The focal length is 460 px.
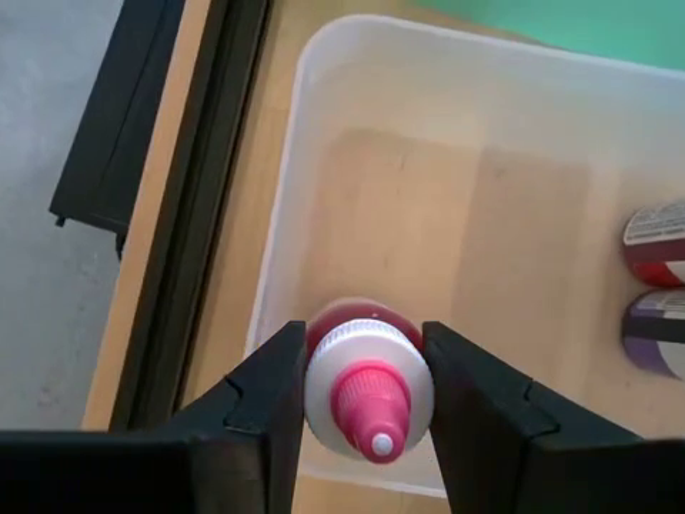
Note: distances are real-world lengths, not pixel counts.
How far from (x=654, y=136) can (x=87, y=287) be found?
1059 mm

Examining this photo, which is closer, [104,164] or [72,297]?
[104,164]

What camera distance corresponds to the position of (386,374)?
87 millimetres

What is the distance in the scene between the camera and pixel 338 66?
0.631 feet

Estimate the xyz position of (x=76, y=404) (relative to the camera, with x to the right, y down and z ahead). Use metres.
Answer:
(-0.583, 0.323, 0.971)

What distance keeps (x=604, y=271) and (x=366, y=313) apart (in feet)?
0.442

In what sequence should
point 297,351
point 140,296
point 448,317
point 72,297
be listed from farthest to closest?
point 72,297
point 448,317
point 140,296
point 297,351

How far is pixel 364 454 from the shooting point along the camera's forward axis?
0.076m

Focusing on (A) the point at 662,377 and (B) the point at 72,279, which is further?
(B) the point at 72,279

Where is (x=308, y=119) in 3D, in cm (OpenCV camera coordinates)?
(-1.4, -5.7, 19.0)

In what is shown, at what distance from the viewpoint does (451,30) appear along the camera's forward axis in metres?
0.194

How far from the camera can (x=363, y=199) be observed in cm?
19.0

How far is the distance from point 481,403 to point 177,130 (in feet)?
0.475

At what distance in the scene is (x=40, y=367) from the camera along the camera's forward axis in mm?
971

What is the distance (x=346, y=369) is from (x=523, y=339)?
125 millimetres

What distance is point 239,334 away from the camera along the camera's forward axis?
0.183m

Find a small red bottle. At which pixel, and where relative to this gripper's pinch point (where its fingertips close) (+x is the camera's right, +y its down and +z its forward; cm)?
(360, 374), offset (-0.1, 0.2, -2.3)

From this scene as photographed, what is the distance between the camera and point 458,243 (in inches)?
7.53
